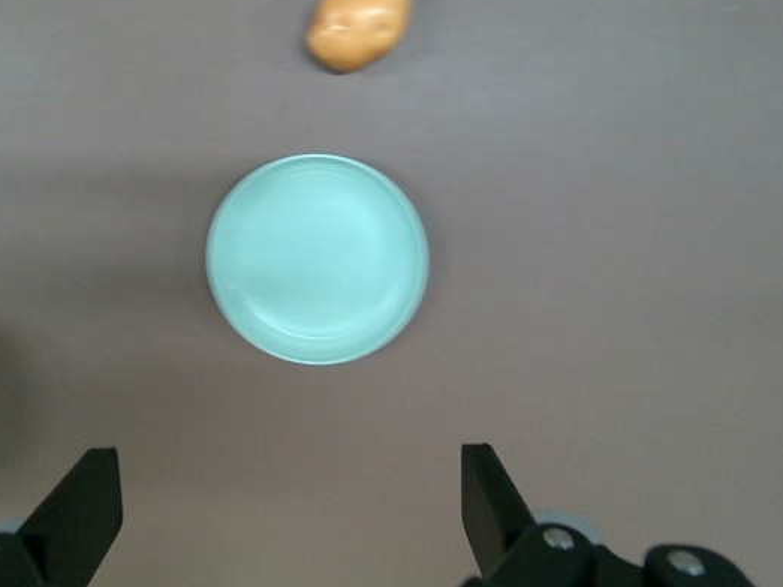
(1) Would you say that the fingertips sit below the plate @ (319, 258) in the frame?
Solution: Yes
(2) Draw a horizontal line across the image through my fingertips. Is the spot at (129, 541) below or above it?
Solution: Below
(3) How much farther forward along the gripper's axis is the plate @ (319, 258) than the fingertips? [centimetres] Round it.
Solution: 39 centimetres
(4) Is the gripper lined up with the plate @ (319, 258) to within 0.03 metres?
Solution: Yes
